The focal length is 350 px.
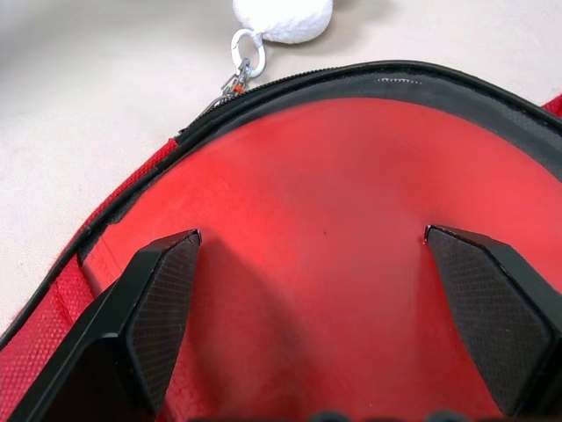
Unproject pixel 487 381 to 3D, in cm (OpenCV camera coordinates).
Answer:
(4.4, 3.6, 7.2)

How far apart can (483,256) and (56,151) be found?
16.0 centimetres

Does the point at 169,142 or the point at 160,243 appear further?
the point at 169,142

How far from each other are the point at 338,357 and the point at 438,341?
2.6 cm

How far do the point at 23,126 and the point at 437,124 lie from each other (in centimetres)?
17.4

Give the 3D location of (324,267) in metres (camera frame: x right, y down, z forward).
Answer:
(0.014, 0.016, 0.100)

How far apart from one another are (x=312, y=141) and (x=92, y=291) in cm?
8.1

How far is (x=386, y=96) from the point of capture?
0.126m

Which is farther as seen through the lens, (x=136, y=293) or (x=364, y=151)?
(x=364, y=151)

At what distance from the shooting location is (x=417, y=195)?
10.8 cm

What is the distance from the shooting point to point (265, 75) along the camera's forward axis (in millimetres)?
154

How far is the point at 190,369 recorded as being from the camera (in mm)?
88

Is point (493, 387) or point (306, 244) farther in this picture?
point (306, 244)

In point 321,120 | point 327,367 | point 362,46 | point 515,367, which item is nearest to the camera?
point 515,367

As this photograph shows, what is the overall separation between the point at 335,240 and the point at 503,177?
0.058 m

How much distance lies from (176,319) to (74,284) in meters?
0.039

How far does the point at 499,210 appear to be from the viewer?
105 mm

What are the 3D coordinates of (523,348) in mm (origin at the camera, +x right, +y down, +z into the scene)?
(45, 25, 62)

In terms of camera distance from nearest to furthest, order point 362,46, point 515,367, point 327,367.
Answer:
point 515,367, point 327,367, point 362,46

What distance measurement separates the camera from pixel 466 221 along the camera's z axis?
0.342 feet

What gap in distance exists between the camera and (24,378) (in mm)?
86

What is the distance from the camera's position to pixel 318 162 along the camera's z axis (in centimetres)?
11.4

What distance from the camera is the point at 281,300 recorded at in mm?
96
